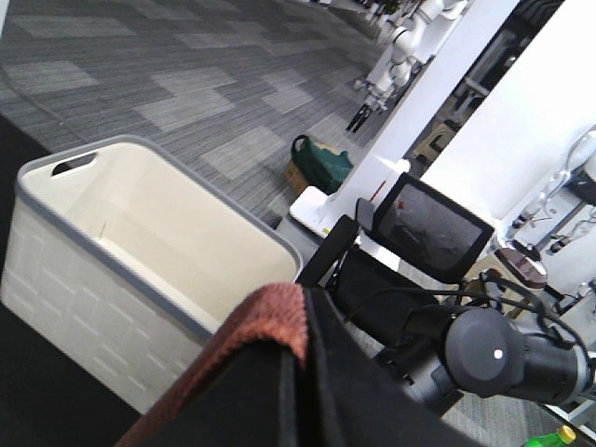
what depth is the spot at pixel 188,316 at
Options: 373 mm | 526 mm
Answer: 526 mm
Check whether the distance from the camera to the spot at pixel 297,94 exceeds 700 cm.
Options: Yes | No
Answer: No
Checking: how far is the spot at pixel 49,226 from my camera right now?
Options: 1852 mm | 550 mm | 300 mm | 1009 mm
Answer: 550 mm
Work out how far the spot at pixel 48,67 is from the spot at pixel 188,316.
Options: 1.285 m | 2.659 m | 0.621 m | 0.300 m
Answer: 2.659 m
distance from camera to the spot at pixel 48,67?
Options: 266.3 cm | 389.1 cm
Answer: 266.3 cm
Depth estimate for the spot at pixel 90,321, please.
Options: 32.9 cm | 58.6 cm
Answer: 58.6 cm
